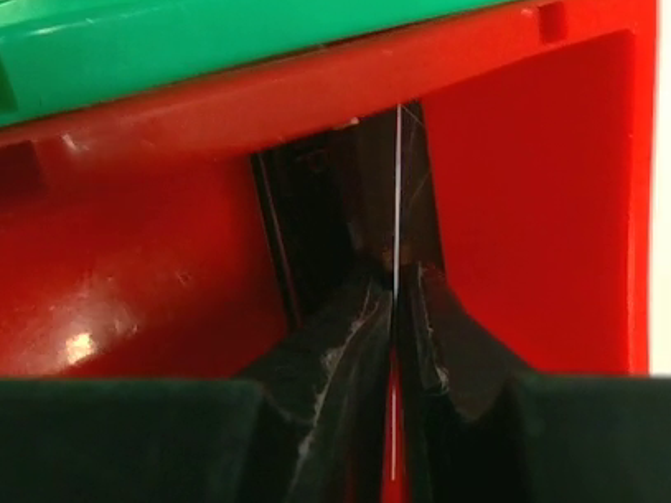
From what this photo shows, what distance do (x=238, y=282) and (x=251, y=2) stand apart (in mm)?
106

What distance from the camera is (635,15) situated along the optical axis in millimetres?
118

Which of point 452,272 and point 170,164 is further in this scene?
point 452,272

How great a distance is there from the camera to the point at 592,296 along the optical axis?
0.157 m

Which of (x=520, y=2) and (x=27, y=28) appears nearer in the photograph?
(x=27, y=28)

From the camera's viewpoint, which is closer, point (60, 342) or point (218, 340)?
point (60, 342)

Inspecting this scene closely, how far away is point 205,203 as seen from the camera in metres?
0.166

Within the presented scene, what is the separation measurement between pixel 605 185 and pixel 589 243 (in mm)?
17

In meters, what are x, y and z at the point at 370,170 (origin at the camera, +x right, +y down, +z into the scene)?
(0.010, -0.023, 0.183)

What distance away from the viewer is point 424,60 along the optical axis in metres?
0.095

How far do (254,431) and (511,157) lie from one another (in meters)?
0.138

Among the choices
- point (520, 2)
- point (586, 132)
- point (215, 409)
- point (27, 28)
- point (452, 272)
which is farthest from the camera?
point (452, 272)

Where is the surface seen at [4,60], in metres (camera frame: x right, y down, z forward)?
(-0.034, -0.020, 0.069)

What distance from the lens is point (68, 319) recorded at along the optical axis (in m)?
0.158

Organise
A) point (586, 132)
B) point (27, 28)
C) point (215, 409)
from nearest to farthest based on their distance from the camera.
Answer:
point (215, 409), point (27, 28), point (586, 132)

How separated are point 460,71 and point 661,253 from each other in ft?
0.801

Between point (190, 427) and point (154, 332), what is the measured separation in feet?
0.466

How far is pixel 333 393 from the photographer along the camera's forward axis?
7.3 centimetres

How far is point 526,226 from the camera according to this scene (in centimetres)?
16.7

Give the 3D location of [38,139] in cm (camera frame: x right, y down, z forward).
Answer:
(-3.2, -1.2, 7.2)

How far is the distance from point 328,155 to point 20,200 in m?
0.108

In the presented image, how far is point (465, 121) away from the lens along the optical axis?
0.172 metres

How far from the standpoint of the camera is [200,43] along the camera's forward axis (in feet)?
0.257
